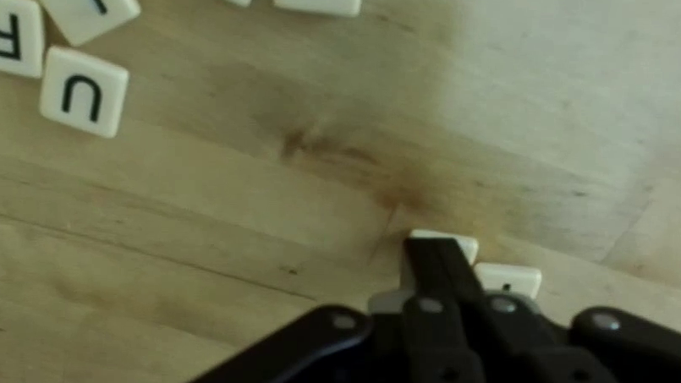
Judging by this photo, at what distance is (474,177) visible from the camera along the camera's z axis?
16.3cm

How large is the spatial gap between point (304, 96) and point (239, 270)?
0.059 metres

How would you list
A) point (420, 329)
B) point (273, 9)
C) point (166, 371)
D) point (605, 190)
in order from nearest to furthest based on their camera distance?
point (420, 329) → point (273, 9) → point (605, 190) → point (166, 371)

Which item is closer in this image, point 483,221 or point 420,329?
point 420,329

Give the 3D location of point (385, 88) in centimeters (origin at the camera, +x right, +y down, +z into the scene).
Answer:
(1.1, -2.5, 15.0)

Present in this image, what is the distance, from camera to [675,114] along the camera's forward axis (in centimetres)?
15.2

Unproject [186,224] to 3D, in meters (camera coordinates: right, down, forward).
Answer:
(-0.043, 0.009, 0.173)

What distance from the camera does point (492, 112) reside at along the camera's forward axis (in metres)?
0.153

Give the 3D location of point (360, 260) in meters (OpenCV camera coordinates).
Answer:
(0.006, 0.020, 0.178)

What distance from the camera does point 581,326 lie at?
0.398ft

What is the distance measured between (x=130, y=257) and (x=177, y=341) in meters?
0.036

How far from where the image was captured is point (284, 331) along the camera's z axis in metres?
0.116

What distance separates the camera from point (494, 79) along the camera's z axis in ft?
0.487

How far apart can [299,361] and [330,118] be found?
68 mm

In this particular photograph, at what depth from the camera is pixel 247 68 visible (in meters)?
0.148

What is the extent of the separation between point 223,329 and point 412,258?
0.238 feet

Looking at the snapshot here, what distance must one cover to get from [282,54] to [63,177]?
70mm

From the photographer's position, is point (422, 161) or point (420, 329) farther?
point (422, 161)

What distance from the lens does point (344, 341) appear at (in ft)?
0.371

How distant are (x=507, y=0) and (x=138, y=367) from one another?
0.159 meters

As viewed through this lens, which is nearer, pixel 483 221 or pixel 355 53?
pixel 355 53

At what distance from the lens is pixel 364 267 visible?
0.589ft

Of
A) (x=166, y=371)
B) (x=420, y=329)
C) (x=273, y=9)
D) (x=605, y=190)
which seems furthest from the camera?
(x=166, y=371)
